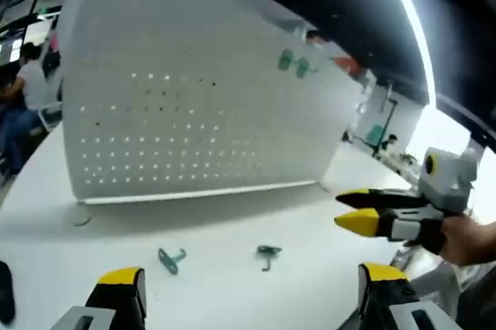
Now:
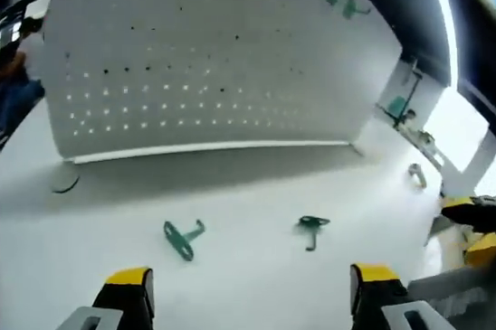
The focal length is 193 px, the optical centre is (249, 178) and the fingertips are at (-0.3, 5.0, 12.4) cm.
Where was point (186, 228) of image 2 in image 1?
[173, 254]
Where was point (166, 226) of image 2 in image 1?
[159, 251]
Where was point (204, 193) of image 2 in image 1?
[187, 230]
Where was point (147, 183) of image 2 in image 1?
[144, 222]
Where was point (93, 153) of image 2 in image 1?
[101, 197]
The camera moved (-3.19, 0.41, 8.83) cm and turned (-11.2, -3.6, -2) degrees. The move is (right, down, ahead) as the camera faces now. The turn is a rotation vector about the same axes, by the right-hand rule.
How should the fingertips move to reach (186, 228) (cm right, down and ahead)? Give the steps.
Same point in image 1: (173, 254)
Lens distortion: too large to triangulate
Depth by eye ≈ 19.3 cm
Right of the camera ≈ -6.7 cm
Down from the camera ≈ 5.3 cm
From the fingertips = (right, down, depth) − fingertips = (-6.7, 5.3, 19.3) − (-0.3, 5.0, 12.4) = (-6.4, 0.3, 6.9) cm
Between the fingers? no
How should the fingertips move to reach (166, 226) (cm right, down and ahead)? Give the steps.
Same point in image 1: (159, 251)
Lens distortion: too large to triangulate
Depth by eye ≈ 17.2 cm
Right of the camera ≈ -8.2 cm
Down from the camera ≈ 4.7 cm
From the fingertips = (right, down, depth) − fingertips = (-8.2, 4.7, 17.2) − (-0.3, 5.0, 12.4) = (-7.9, -0.3, 4.8) cm
Between the fingers? no
